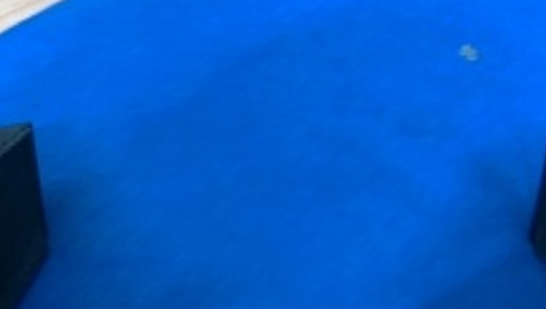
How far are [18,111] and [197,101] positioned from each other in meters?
0.032

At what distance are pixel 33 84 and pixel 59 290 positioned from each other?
1.50 inches

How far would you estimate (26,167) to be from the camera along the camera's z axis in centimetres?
8.0

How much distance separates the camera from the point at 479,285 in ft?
0.292

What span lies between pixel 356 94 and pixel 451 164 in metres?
0.021

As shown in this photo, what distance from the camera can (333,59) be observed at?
4.07 inches

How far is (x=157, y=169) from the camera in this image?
3.66 inches

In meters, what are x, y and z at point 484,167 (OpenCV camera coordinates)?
(0.036, 0.002, 0.098)

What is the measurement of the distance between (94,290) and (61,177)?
0.020 meters

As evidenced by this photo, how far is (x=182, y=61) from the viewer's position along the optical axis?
10.1 cm

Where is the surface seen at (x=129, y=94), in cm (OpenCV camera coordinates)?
(-2.6, -1.1, 9.8)

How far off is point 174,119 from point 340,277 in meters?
0.039

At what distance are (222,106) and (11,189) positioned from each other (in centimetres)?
3.8

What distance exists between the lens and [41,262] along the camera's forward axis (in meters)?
0.084

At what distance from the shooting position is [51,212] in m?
0.089

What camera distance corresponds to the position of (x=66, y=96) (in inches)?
3.81

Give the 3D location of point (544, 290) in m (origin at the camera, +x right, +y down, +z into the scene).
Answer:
(0.042, 0.021, 0.090)

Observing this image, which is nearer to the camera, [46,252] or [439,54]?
[46,252]

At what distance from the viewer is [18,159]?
7.8 centimetres
